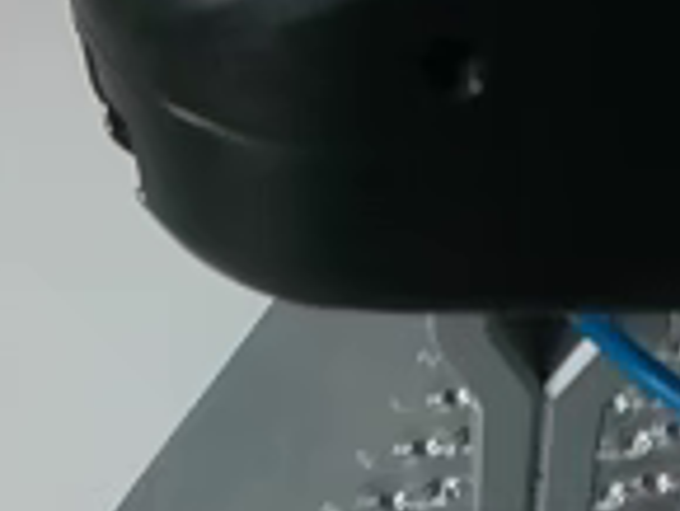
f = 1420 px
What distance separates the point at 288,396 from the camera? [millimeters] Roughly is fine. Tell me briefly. Maybe 393 millimeters.
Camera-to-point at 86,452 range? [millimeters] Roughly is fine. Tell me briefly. Around 391 millimeters.
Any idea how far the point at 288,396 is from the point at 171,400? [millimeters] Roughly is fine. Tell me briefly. My estimate is 35 millimeters.
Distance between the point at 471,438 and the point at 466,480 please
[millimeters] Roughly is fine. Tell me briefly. Estimated: 14 millimeters.
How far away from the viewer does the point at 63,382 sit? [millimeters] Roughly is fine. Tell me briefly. 410 millimeters.
